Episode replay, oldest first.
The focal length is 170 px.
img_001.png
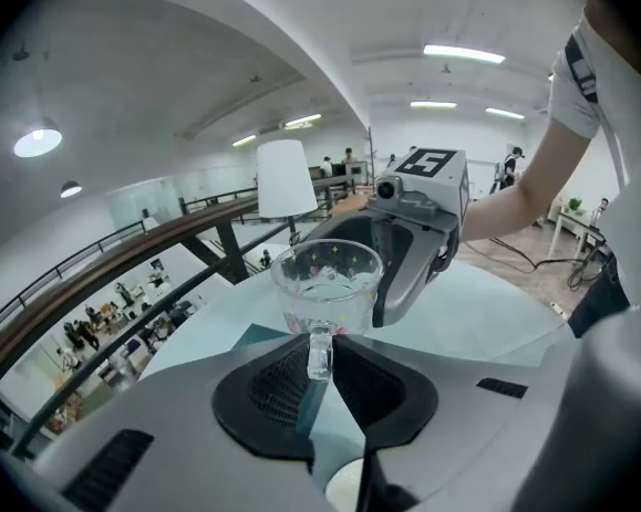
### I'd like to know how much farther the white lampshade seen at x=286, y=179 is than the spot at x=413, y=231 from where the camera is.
0.23 m

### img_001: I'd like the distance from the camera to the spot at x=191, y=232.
0.50 m

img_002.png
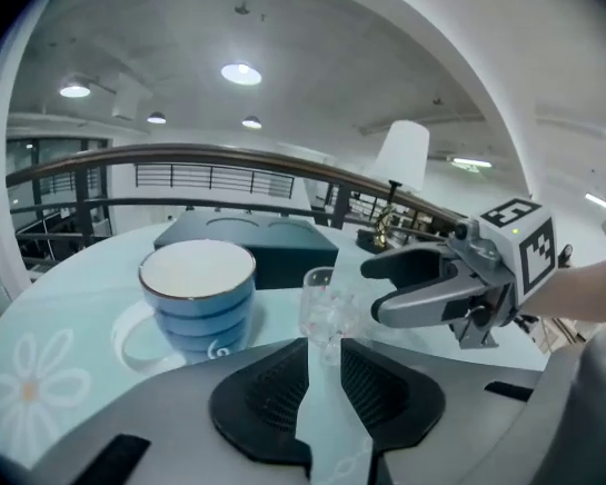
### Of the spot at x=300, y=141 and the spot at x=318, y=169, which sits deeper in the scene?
the spot at x=300, y=141

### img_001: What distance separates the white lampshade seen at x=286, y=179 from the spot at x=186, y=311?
4.73 m

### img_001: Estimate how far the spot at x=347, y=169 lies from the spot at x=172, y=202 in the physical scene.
5.65 m

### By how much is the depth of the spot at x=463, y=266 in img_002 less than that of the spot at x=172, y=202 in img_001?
4.26 m

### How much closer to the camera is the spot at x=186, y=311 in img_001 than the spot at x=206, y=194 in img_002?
2.03 m

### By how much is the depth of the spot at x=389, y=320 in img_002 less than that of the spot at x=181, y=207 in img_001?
4.55 m

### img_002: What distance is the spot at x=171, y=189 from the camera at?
5.03 m

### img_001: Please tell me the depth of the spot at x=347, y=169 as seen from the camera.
3.00 m

